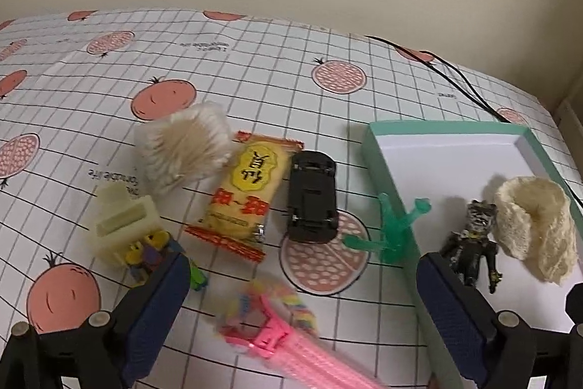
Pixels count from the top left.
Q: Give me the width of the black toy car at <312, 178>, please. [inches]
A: Probably around 1.3 in.
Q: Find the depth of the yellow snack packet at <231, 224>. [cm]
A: The depth is 19.5 cm.
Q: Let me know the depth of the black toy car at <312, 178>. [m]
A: Around 0.224 m.
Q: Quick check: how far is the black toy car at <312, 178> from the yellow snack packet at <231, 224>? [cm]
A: The distance is about 6.8 cm.
